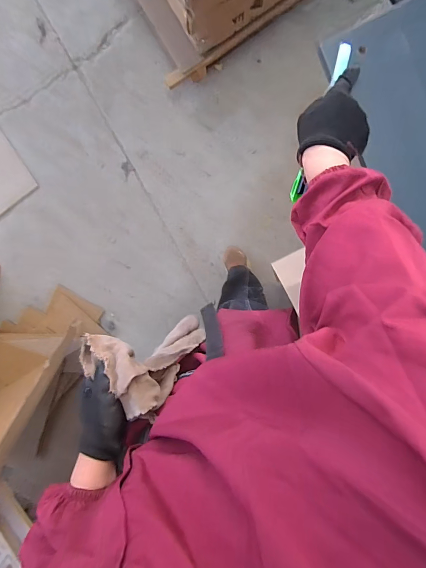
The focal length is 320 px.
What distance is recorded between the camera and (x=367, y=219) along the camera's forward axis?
12.26 inches

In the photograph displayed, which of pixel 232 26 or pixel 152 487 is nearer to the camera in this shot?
pixel 152 487

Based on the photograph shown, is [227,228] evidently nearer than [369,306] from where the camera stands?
No

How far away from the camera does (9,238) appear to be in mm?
1306

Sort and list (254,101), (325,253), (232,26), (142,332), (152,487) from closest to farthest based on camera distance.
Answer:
(152,487) → (325,253) → (232,26) → (254,101) → (142,332)

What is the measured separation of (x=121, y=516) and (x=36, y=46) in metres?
1.480

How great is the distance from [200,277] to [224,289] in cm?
16.4

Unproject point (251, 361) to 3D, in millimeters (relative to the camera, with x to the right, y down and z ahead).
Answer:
(34, 67, 279)

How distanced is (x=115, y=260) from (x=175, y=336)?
0.829m

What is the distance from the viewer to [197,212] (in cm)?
122.6

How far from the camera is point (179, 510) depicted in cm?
21.7

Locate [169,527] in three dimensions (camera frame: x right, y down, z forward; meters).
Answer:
(-0.028, 0.156, 0.206)

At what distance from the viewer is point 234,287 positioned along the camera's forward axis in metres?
1.124

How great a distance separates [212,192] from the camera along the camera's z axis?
1.210 m

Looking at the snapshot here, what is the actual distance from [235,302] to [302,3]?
102.1cm

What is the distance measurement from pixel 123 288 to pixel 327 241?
1.089 metres

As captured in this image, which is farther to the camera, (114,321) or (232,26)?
(114,321)

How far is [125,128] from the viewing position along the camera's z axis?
118.3 cm

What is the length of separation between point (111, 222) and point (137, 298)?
32.0cm

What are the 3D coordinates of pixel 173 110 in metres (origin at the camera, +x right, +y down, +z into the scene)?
(-0.140, -0.620, 1.152)

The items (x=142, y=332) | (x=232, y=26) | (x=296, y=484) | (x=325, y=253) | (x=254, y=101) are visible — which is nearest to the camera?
(x=296, y=484)

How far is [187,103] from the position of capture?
114.8cm

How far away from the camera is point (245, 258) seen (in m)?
1.181
